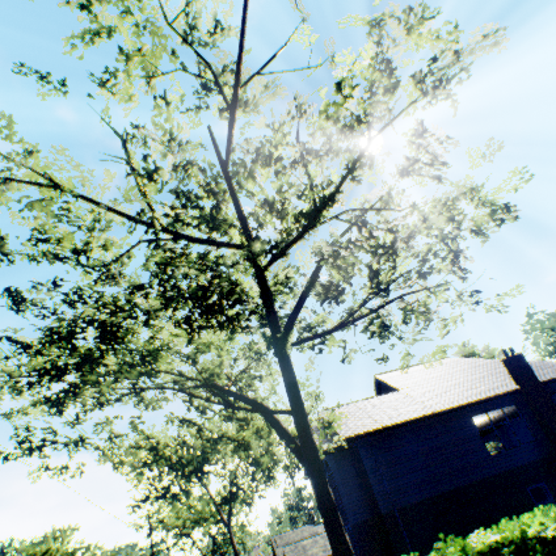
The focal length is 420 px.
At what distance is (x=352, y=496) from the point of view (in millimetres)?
18102

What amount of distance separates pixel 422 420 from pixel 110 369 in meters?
15.1

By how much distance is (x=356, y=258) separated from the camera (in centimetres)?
953

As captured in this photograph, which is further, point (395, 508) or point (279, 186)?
point (395, 508)

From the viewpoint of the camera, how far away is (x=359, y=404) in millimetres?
22459

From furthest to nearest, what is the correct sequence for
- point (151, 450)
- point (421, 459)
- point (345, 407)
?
1. point (345, 407)
2. point (421, 459)
3. point (151, 450)

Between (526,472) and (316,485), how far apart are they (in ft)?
47.1

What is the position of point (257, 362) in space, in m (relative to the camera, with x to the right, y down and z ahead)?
(-0.67, 2.93, 14.30)

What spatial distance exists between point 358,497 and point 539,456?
30.4 ft

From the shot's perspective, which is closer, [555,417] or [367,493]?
[367,493]

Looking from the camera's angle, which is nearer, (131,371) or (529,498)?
(131,371)

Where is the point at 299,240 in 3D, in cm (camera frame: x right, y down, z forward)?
(55, -89, 1030)

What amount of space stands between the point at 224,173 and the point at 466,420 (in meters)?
17.9

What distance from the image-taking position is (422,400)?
70.7ft

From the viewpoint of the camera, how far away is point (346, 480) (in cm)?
1849

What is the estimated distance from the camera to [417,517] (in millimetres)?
17303

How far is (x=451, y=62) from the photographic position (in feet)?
29.9

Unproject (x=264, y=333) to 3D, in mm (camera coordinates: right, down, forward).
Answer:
(-307, 1346, 9945)

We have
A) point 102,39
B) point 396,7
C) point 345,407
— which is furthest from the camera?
point 345,407

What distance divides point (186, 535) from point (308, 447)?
152 ft

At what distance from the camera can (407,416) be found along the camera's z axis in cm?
2000

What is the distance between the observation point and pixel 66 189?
28.7 feet

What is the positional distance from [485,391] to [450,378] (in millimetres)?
2810
